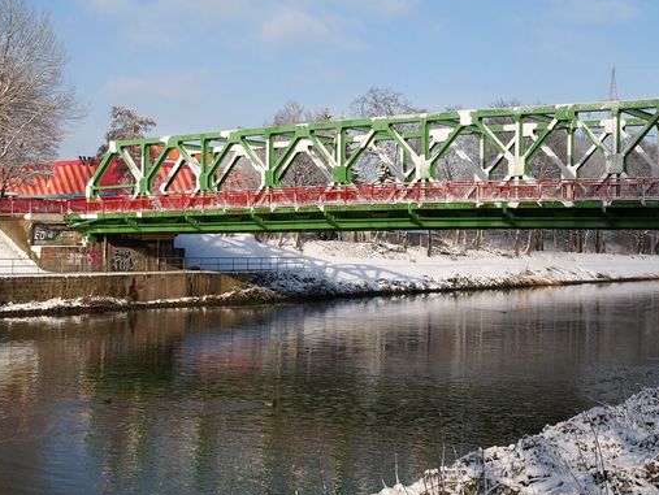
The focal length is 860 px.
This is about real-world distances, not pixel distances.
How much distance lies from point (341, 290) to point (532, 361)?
1134 inches

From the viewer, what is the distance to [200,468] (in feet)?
51.5

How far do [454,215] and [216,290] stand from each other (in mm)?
19252

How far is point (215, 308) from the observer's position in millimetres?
48317

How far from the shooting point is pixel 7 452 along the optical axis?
16893mm

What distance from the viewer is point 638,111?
120 feet

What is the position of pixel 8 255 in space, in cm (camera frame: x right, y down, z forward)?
(-1726, 34, 4851)

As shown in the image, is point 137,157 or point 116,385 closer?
point 116,385

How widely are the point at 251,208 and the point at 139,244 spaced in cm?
1291

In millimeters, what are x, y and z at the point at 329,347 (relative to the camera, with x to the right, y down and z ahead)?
(48, 3687, 32244)

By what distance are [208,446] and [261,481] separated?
302 cm

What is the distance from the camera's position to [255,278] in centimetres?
5293

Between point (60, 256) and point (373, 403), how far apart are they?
31854 mm

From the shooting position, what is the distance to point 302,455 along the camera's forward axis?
54.0 feet

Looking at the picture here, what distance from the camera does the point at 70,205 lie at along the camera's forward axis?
168 feet

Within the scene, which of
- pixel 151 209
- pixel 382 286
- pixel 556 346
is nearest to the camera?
pixel 556 346

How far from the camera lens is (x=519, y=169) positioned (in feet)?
124

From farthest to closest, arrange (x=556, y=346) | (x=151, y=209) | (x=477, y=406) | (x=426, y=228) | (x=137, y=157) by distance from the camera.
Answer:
(x=137, y=157) > (x=151, y=209) > (x=426, y=228) > (x=556, y=346) > (x=477, y=406)

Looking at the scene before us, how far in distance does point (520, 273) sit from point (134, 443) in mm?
52651

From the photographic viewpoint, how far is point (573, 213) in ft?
105

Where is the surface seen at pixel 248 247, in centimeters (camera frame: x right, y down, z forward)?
(-573, -5, 6298)

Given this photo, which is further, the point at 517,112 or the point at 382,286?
the point at 382,286

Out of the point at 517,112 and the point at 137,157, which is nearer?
the point at 517,112
